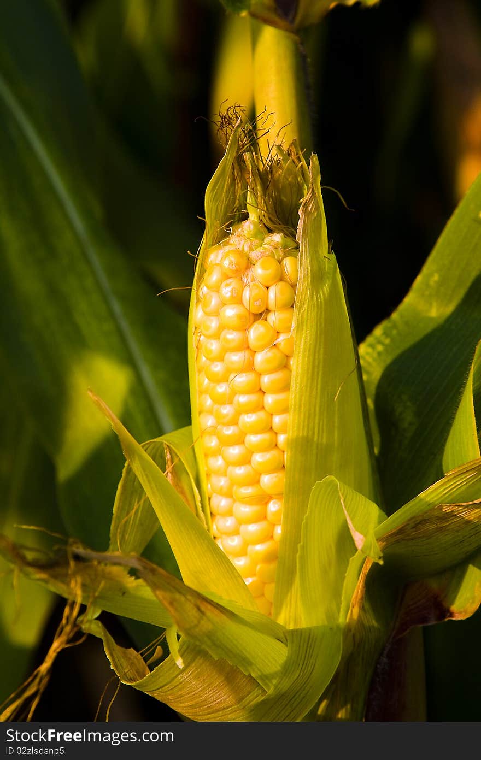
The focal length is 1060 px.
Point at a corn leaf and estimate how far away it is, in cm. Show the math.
Position in the image: (323, 396)
Opposite edges: (300, 624), (315, 160)
Size in the image = sqrt((315 - 300)^2 + (624 - 160)^2) = 464 px
Actual size: about 18.0 cm
Distance from the camera = focal length * actual size / size in the image = 1060 * 18.0 / 464 = 41.1 cm
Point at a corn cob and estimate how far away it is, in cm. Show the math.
Position in the image: (245, 395)
Opposite edges: (245, 222), (267, 614)
Size in the image = sqrt((267 - 245)^2 + (614 - 222)^2) = 393 px
Actual size: about 15.6 cm
Distance from the camera = focal length * actual size / size in the image = 1060 * 15.6 / 393 = 42.1 cm
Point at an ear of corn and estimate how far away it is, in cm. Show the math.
Position in the image: (269, 367)
Opposite edges: (246, 128), (284, 622)
Size in the image = sqrt((284 - 246)^2 + (622 - 128)^2) = 495 px
Actual size: about 19.6 cm
Distance from the camera = focal length * actual size / size in the image = 1060 * 19.6 / 495 = 42.0 cm
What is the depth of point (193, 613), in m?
0.371
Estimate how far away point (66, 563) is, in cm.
36.3
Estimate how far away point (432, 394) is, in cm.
48.3
